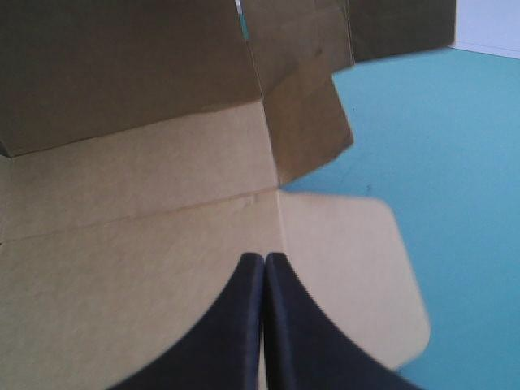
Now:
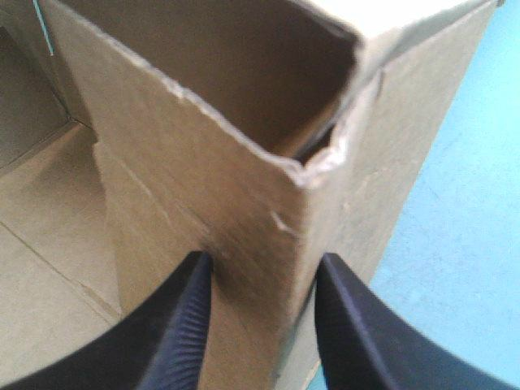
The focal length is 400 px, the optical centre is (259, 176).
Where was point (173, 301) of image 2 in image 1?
on the gripper
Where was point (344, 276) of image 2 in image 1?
on the gripper
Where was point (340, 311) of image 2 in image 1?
on the gripper
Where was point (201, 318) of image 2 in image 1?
on the gripper
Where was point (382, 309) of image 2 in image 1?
on the gripper
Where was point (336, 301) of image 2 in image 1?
on the gripper
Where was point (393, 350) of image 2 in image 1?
on the gripper
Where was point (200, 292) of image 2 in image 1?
on the gripper
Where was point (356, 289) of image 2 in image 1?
on the gripper
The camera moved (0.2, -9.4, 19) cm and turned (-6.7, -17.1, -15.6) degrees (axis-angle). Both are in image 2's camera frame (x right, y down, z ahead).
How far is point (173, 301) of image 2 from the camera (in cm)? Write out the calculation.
Same point in image 1: it moves with the camera, so can't triangulate
Depth ~ 8.8 cm
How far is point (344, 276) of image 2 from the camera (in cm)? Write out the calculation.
Same point in image 1: it moves with the camera, so can't triangulate
Depth ~ 10.2 cm
